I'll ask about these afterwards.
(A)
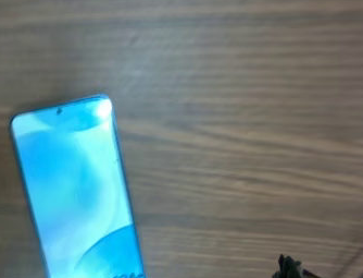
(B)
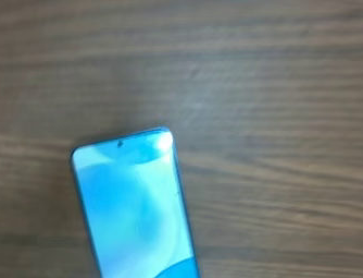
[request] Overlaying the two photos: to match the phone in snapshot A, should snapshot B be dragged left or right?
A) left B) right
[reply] A)
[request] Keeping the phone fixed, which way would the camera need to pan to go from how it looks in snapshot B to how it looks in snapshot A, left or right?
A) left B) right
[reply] B)
